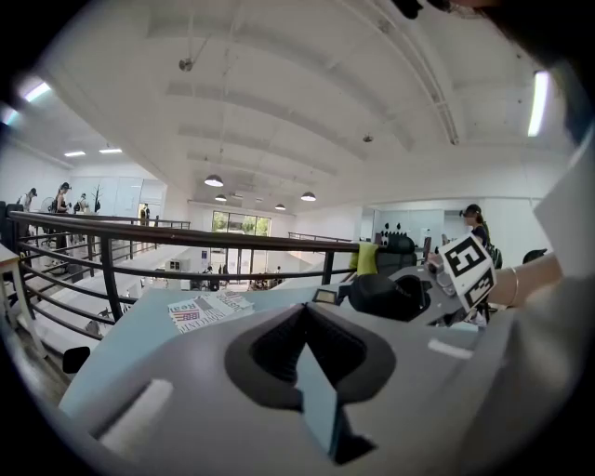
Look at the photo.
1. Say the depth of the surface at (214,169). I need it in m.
Roughly 4.53 metres
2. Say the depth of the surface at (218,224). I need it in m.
Roughly 5.51 metres
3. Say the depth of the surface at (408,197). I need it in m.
Roughly 2.97 metres
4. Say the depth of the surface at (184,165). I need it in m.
Roughly 3.82 metres
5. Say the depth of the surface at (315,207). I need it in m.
Roughly 5.76 metres
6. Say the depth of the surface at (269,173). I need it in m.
Roughly 4.81 metres
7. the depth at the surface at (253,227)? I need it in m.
Roughly 6.07 metres
